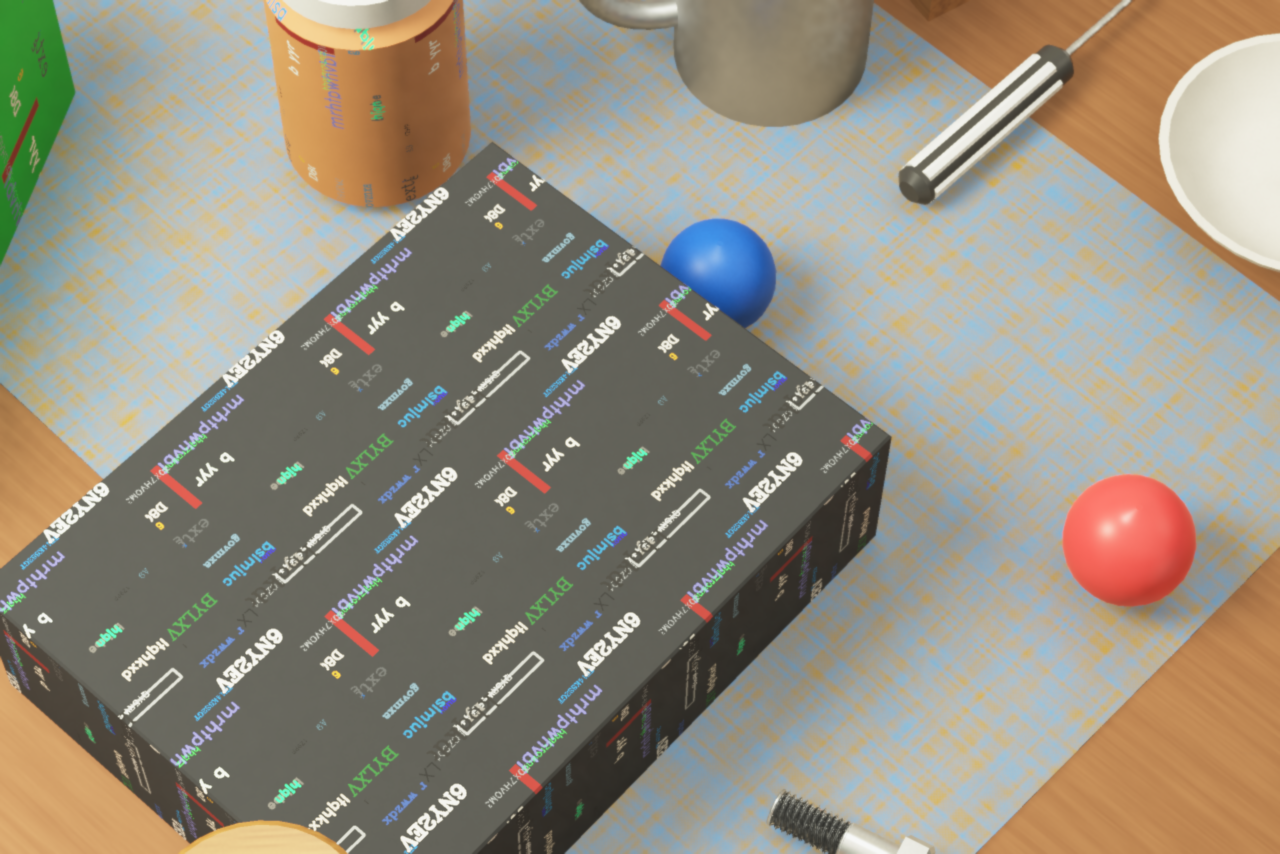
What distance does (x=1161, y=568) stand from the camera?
871 millimetres

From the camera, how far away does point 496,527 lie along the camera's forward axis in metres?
0.841

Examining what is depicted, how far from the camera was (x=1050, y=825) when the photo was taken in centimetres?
86.2

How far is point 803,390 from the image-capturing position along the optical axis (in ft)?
2.844

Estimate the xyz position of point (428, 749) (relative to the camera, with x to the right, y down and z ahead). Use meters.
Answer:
(-0.058, 0.088, 0.805)

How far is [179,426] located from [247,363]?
0.093 ft

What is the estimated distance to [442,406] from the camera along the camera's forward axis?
0.862 m

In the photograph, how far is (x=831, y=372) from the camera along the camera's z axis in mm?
942

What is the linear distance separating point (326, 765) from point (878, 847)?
0.526 ft

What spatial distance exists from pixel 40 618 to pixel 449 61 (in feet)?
0.735

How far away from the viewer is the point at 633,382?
86.8cm

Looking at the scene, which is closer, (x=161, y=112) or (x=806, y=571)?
(x=806, y=571)

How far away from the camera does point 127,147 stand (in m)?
0.985

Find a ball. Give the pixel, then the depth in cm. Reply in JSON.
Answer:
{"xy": [724, 267], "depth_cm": 92.0}

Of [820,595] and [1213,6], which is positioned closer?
[820,595]

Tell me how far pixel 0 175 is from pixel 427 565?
0.215 m

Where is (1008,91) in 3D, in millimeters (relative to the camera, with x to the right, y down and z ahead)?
(123, -112, 983)
